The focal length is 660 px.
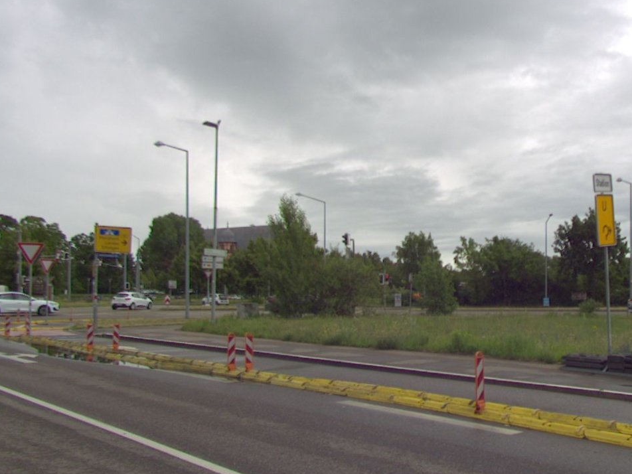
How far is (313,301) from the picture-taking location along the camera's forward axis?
33459mm

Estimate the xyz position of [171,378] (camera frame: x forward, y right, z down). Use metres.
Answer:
(11.84, -2.44, 2.39)

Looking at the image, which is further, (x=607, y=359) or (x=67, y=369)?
(x=67, y=369)

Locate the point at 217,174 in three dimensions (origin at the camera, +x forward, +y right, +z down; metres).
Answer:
(28.05, -3.87, -2.41)

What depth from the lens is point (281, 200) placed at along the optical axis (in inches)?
1368

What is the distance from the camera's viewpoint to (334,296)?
35.7m

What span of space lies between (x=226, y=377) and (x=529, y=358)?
609 cm

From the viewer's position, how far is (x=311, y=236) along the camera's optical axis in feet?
115

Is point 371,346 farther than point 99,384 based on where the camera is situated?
Yes

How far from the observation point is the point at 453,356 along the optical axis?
14.6 metres

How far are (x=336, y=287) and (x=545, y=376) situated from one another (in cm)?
2206

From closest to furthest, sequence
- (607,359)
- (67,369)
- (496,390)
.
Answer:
1. (496,390)
2. (607,359)
3. (67,369)

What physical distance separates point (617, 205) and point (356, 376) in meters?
5.67

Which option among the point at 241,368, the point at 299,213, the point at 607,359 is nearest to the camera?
the point at 607,359

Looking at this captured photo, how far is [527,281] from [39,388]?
235ft

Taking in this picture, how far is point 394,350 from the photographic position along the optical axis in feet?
53.3

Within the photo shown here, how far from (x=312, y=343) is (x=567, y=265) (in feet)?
192

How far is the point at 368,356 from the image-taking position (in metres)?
15.1

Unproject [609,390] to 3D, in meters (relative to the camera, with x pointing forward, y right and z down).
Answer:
(9.30, 4.39, 2.23)

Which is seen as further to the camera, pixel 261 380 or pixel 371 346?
pixel 371 346

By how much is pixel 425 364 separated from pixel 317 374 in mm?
2286

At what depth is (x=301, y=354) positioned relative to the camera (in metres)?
16.2

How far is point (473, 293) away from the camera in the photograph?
251ft
